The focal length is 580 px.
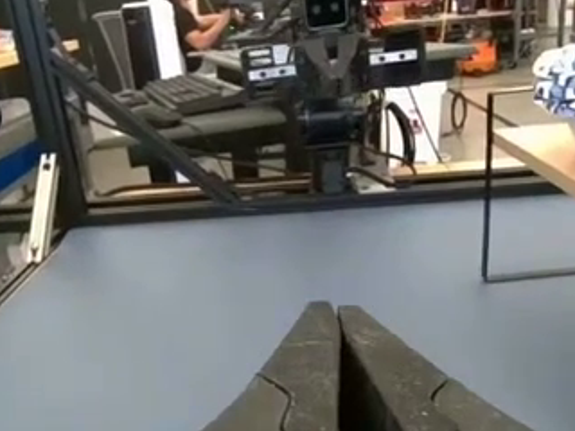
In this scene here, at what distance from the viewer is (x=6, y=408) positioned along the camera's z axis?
433 millimetres

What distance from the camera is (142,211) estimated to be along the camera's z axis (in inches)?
31.00

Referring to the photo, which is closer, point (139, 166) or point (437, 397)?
point (437, 397)

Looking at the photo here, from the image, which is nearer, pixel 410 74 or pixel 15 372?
pixel 15 372

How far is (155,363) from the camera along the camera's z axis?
0.47 meters

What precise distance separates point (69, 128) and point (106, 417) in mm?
461

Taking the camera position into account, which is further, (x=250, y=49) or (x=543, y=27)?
(x=543, y=27)

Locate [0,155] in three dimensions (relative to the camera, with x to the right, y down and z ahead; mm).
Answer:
(-1198, -250, 2401)

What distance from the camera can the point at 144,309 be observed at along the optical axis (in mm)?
559

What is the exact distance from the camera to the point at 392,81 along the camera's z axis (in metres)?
0.63

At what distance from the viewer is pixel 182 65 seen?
6.205 ft

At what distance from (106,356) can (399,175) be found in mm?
486

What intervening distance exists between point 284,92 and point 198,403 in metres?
0.35

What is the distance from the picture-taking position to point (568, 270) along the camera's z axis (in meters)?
0.56

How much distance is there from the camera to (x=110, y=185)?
87.9cm

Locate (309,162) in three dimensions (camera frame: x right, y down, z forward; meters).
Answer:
(0.030, -0.071, 0.790)

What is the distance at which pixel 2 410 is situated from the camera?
0.43 m

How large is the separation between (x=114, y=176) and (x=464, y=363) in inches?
23.27

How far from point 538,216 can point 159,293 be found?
1.477ft

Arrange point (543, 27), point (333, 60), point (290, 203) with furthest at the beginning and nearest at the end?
1. point (543, 27)
2. point (290, 203)
3. point (333, 60)

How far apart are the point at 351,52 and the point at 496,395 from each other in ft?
1.14

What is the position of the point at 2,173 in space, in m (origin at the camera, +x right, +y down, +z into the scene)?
(-1.196, -0.176, 2.410)

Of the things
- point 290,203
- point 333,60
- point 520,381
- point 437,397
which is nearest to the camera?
point 437,397
